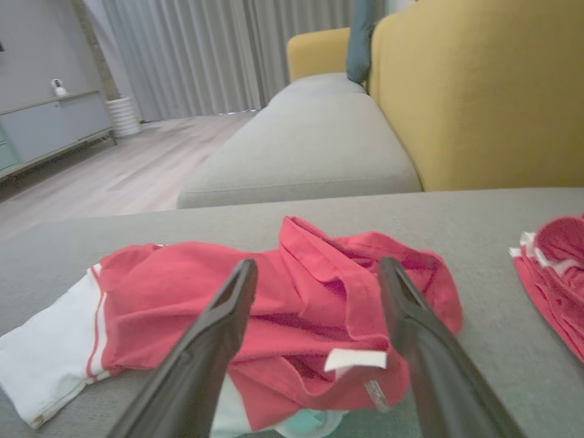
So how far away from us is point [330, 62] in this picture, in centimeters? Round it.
260 cm

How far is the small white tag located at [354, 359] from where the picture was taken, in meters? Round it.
0.13 m

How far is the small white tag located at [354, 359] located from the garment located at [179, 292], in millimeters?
142 mm

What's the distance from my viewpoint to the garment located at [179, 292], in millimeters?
220 mm

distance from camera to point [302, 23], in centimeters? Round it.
334 cm

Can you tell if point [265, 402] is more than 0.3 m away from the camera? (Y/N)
N

